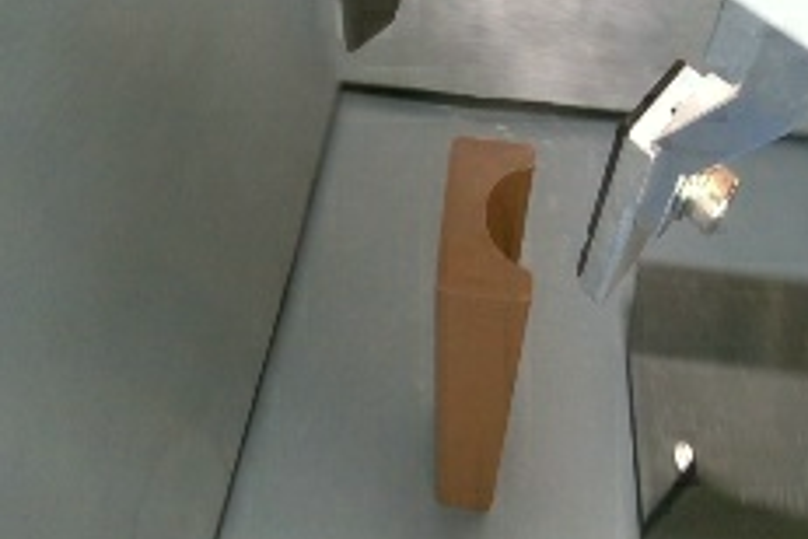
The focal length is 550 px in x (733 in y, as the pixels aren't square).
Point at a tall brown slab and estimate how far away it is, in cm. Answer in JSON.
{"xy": [484, 302], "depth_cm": 16.2}
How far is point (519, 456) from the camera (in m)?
0.29
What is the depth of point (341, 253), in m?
0.35
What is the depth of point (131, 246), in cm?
26.7
